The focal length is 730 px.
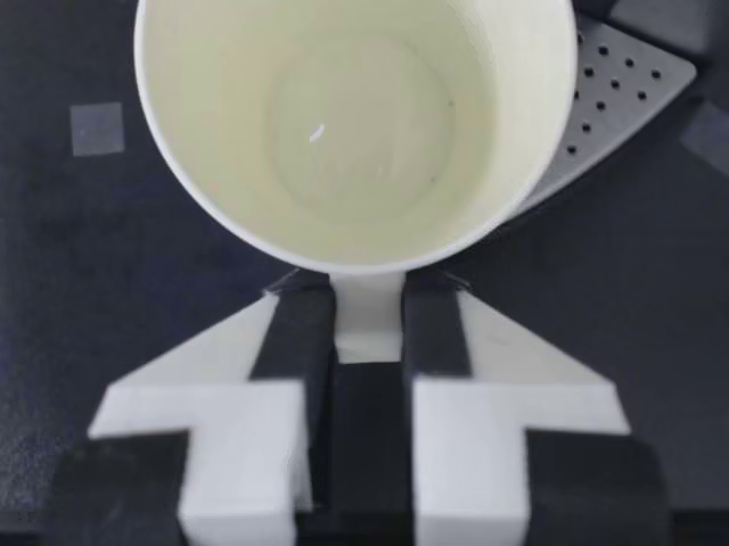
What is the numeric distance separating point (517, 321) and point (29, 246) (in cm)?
17.8

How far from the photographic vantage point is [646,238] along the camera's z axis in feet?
0.86

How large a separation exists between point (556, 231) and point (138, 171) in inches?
6.03

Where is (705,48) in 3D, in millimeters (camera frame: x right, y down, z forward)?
(107, -73, 225)

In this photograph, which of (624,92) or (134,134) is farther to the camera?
(134,134)

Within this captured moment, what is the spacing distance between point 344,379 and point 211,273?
61 mm

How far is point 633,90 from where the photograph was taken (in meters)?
0.23

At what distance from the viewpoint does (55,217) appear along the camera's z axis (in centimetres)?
26.2

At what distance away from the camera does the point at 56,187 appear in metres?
0.26

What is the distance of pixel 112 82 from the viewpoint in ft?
0.88

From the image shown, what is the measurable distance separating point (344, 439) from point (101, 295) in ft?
0.33

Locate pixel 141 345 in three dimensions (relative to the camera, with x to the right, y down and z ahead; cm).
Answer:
(-7.8, 2.2, 25.8)

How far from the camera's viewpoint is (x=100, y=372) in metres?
0.26

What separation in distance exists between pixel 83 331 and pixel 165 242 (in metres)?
0.04

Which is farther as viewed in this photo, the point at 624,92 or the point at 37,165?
the point at 37,165

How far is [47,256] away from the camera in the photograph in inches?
10.27

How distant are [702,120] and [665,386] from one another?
0.10 m

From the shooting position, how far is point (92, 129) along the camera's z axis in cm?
26.5

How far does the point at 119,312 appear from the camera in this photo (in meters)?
0.26

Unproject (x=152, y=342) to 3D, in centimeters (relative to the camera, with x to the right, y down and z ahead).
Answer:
(-7.4, 2.1, 25.8)
